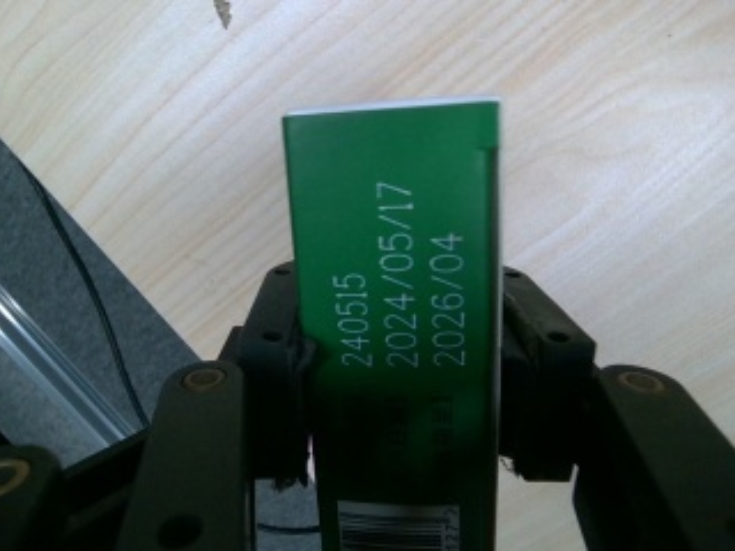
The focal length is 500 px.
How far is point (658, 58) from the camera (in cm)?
18.1
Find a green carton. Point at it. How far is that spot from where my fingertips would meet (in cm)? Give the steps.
Where the fingertips would meet: pixel (391, 308), depth ≈ 11.4 cm
Green carton: pixel (391, 161), depth ≈ 7.0 cm
Ahead = object depth - fingertip depth = 7.0 - 11.4 = -4.4 cm
Right of the fingertips ≈ -0.4 cm
Down from the fingertips ≈ -2.3 cm
Straight-line distance = sqrt(ahead^2 + right^2 + down^2) = sqrt((-4.4)^2 + (-0.4)^2 + (-2.3)^2) = 5.0 cm
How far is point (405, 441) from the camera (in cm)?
8.1
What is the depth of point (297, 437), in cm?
7.9
